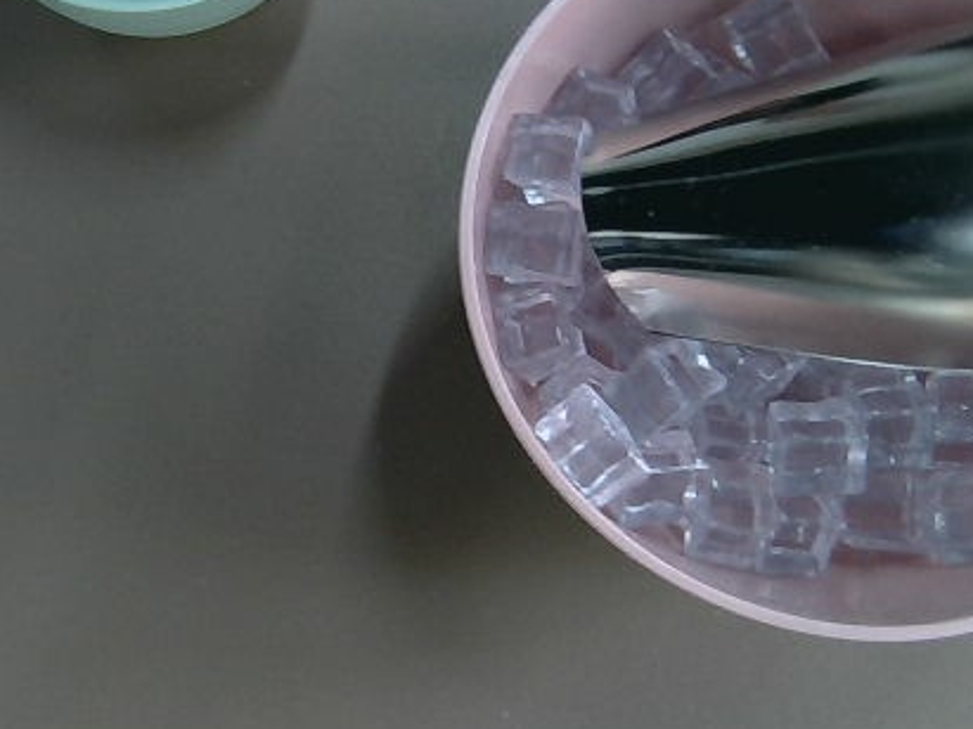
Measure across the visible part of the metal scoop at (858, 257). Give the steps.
Physical span ~ 7.5 cm
Edge pixels: (858, 72), (858, 358)
Span in pixels = 358 - 72 = 286 px
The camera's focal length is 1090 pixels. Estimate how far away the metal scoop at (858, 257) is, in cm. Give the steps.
Depth = focal length * physical span / span in pixels = 1090 * 7.5 / 286 = 28.6 cm
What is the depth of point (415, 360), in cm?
37.1
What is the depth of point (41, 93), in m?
0.39
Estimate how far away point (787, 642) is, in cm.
35.3
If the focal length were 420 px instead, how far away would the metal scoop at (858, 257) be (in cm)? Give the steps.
Depth = focal length * physical span / span in pixels = 420 * 7.5 / 286 = 11.0 cm
